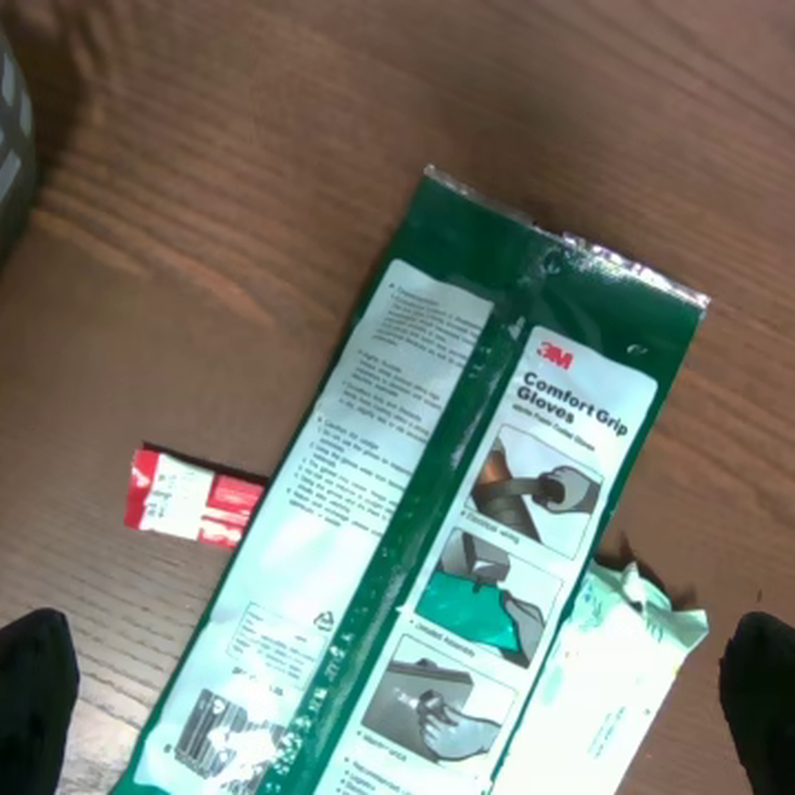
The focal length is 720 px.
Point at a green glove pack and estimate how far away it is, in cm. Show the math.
Pixel: (433, 531)
Edge pixels: (273, 477), (563, 622)
Apparent size = √((563 − 273)² + (622 − 477)²) = 324 px
Physical size ≈ 13.2 cm
Distance = focal length × physical size / apparent size = 720 × 13.2 / 324 = 29.3 cm
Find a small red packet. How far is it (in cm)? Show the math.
Pixel: (195, 495)
Edge pixels: (183, 537), (201, 462)
Apparent size = √((201 − 183)² + (537 − 462)²) = 77 px
Physical size ≈ 3.3 cm
Distance = focal length × physical size / apparent size = 720 × 3.3 / 77 = 30.9 cm
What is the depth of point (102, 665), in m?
0.299
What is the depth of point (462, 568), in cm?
29.2
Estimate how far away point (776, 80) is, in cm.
37.2
